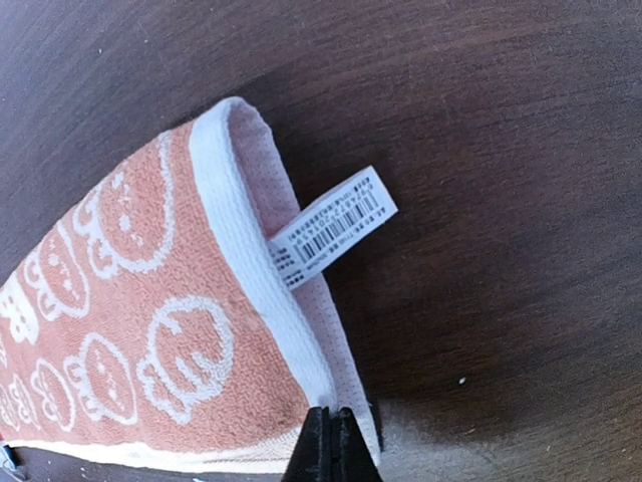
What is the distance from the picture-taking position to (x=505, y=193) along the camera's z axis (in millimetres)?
87

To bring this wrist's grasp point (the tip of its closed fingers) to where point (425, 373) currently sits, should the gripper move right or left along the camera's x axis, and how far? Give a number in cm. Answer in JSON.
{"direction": "right", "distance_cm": 2.9}

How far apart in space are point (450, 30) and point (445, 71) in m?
0.015

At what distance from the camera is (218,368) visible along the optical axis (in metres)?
0.100

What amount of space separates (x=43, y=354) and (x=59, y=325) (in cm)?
4.3

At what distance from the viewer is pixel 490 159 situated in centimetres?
8.8

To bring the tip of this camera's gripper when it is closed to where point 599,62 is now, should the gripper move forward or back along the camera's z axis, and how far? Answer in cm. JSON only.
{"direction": "back", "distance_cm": 1.9}

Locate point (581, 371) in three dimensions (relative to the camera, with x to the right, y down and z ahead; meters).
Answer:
(0.082, 0.042, 0.082)

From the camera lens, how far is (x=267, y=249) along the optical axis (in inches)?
3.34

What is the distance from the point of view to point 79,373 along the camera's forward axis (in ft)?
0.446

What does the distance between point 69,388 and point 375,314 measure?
0.584 feet

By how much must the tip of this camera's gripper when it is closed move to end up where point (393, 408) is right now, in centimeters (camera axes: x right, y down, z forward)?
(2.0, 0.1, 0.8)

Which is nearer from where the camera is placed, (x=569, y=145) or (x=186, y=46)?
(x=569, y=145)

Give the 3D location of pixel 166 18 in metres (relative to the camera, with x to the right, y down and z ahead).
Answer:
(-0.070, -0.097, 0.116)

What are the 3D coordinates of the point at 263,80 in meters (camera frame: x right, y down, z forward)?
(-0.021, -0.053, 0.105)

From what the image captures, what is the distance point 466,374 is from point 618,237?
64 millimetres

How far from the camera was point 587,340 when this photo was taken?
0.081 m

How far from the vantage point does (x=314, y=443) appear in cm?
7.1

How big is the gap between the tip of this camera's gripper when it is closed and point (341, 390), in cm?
1.0

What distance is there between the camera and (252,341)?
0.310 feet

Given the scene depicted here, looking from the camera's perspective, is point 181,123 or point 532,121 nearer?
point 532,121

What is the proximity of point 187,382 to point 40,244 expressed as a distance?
0.114 m

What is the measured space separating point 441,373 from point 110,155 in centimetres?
15.7

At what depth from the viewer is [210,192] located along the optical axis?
86mm
